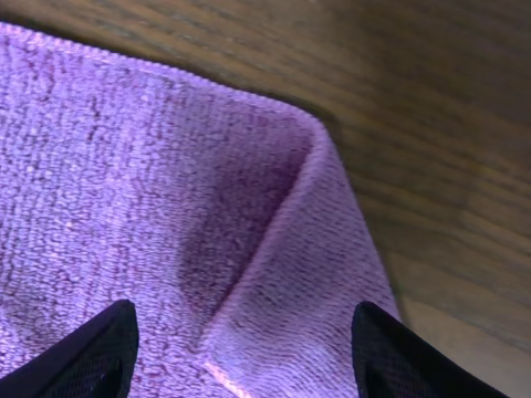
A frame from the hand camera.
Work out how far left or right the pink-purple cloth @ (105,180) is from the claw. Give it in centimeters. Left by 4.6 cm.
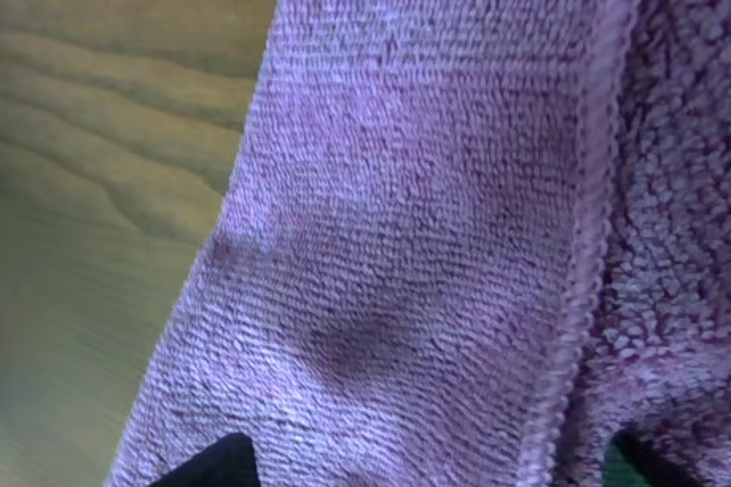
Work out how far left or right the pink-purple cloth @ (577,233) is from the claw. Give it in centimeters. Right by 2.3 cm.
